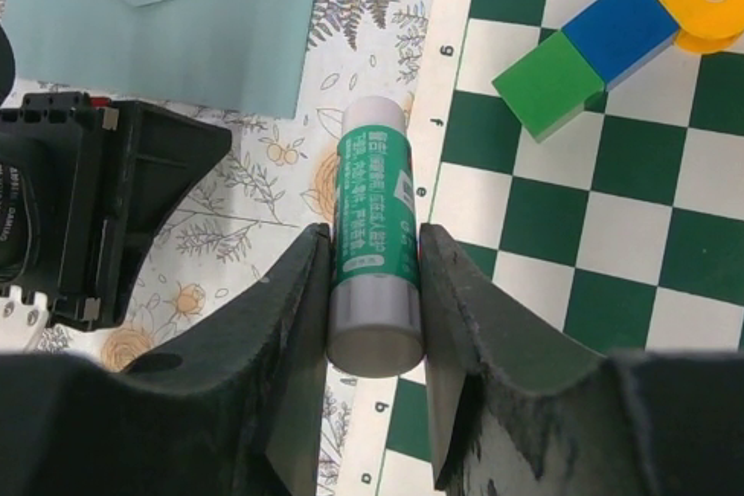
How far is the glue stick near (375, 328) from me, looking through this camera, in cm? About 12 centimeters.
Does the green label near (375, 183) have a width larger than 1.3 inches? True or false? False.
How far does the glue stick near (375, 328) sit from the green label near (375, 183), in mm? About 39 millimeters.
